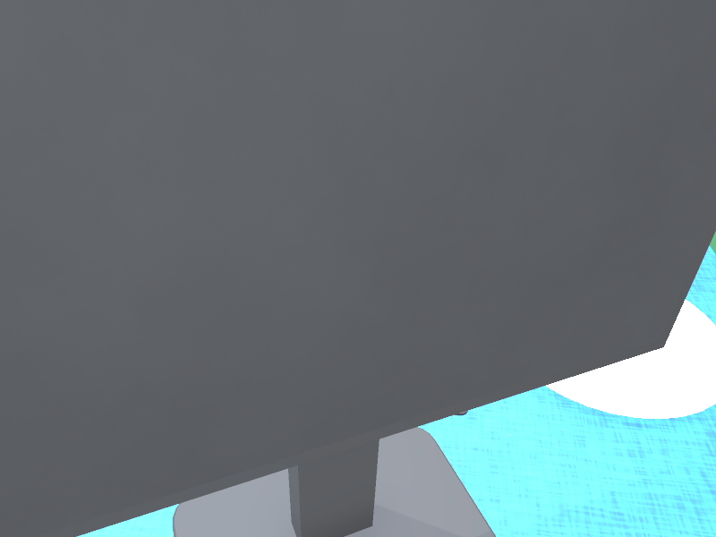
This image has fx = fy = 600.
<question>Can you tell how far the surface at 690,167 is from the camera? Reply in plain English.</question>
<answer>Looking through the camera, the surface at 690,167 is about 0.340 metres away.</answer>
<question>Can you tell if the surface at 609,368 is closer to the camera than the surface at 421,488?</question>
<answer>No.</answer>
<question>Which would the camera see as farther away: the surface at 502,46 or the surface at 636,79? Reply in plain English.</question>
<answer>When the surface at 502,46 and the surface at 636,79 are compared by camera distance, the farther is the surface at 636,79.</answer>
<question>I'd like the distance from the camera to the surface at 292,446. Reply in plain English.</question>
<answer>In camera coordinates, the surface at 292,446 has a depth of 0.339 metres.</answer>
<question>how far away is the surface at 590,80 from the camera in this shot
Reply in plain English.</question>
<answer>From the viewpoint of this photo, the surface at 590,80 is 0.276 metres away.</answer>
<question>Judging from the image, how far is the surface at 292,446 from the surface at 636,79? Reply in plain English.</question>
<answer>From the surface at 292,446 to the surface at 636,79 it is 0.262 metres.</answer>
